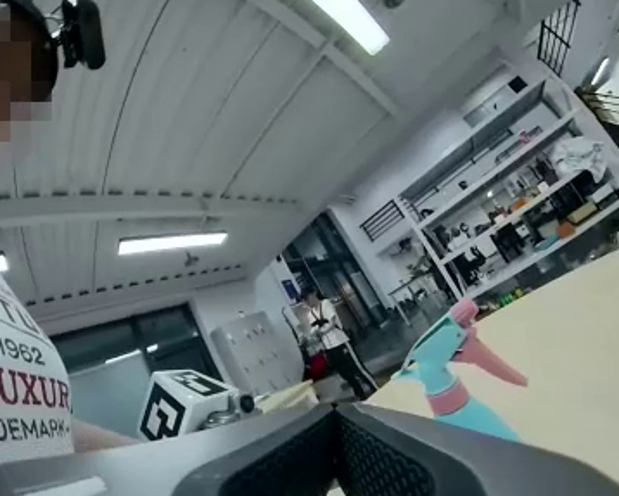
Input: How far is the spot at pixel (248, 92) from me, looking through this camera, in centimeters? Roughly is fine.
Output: Approximately 187 centimeters.
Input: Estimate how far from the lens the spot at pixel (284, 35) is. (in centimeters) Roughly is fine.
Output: Its depth is about 157 centimeters.
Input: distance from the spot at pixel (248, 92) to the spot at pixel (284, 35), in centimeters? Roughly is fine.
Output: They're about 51 centimeters apart.
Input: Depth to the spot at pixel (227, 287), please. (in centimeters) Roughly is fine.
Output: 437 centimeters, roughly.
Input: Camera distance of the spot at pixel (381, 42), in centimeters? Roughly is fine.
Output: The depth is 155 centimeters.
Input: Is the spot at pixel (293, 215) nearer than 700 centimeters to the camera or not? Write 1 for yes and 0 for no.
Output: 1
